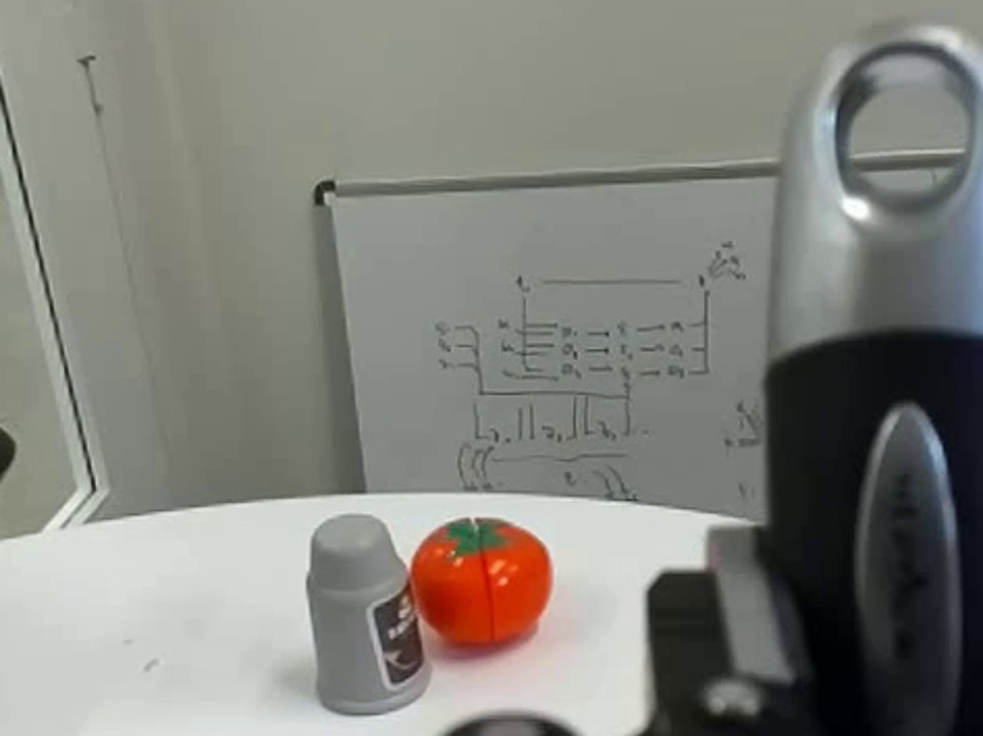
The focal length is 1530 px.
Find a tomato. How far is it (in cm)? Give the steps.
Position in the image: (479, 568)
Edge pixels: (481, 518), (481, 645)
Size in the image = 645 - 518 = 127 px
Actual size ~ 5.3 cm
Depth = focal length * actual size / size in the image = 1530 * 5.3 / 127 = 63.9 cm
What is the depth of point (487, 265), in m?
2.028
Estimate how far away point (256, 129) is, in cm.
194.4
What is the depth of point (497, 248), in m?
2.018
